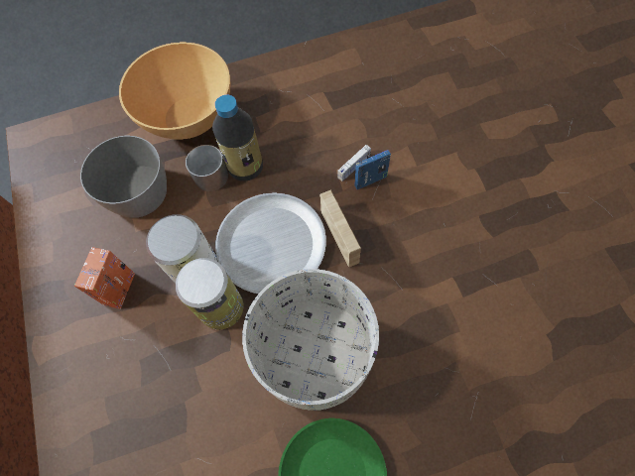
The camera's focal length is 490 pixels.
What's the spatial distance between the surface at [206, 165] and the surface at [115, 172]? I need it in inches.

6in

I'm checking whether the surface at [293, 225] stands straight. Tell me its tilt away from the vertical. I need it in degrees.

90°

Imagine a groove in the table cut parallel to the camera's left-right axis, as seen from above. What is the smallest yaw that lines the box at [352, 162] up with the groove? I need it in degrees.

46°

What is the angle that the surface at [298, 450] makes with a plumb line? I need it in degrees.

64°

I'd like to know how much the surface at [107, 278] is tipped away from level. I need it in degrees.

90°

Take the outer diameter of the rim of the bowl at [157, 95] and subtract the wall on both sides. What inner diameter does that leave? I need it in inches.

7in

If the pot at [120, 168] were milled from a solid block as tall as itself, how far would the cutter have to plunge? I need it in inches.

3in

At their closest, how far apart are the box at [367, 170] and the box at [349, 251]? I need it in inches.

2in

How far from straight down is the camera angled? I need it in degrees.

24°

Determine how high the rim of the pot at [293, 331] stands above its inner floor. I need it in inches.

4in

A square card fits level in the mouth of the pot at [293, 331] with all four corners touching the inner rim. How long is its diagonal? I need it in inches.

6in

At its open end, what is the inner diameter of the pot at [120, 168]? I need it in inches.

5in

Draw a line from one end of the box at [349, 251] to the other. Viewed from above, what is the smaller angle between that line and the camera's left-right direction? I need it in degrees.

66°

